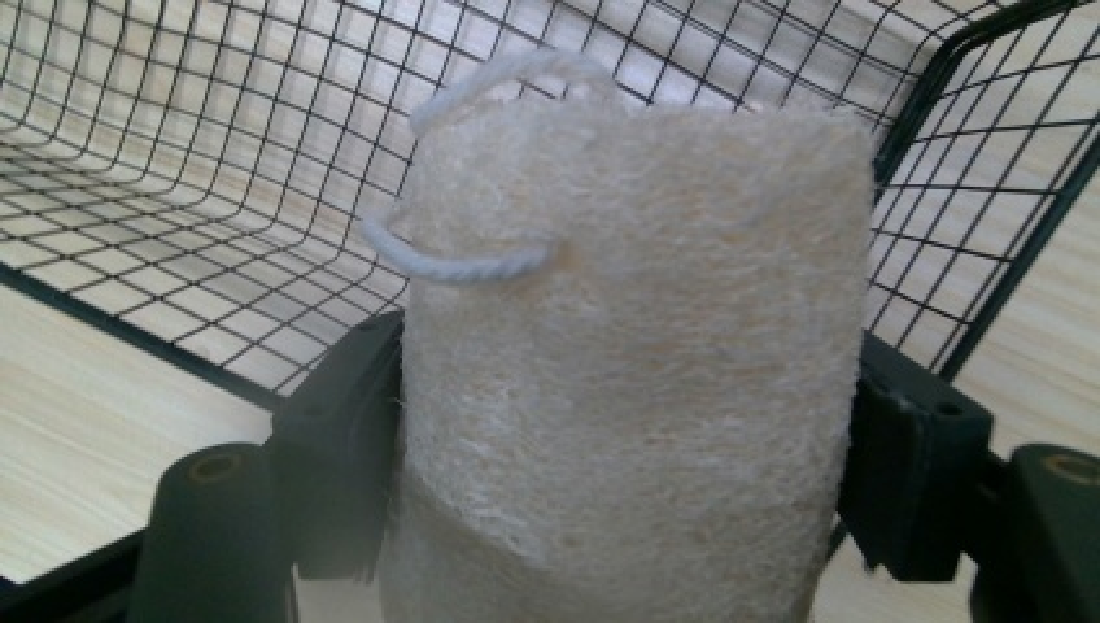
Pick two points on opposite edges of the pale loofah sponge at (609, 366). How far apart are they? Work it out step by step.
Physical span: about 5.4 cm
Edge pixels: (404, 355), (853, 380)
Span in pixels = sqrt((853 - 404)^2 + (380 - 355)^2) = 450 px
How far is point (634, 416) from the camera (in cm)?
6.2
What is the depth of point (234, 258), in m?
0.208
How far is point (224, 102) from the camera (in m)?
0.197
